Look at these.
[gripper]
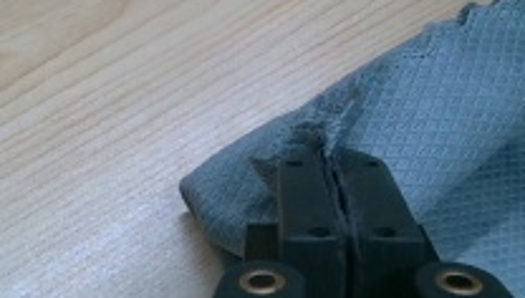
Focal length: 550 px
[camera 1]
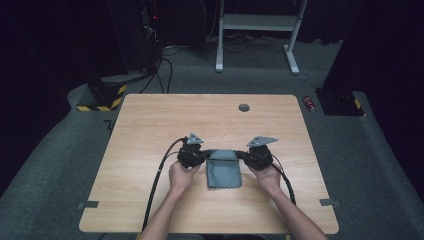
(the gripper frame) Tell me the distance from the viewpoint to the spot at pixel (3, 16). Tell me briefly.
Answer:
Depth: 17.8cm.
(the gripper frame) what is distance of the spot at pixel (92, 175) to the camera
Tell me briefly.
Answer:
The spot at pixel (92, 175) sits about 15.2cm away.
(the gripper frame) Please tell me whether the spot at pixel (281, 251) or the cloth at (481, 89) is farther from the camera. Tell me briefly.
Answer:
I think the cloth at (481, 89).
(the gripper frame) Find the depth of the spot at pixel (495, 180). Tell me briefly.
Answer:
Estimated at 16.6cm.
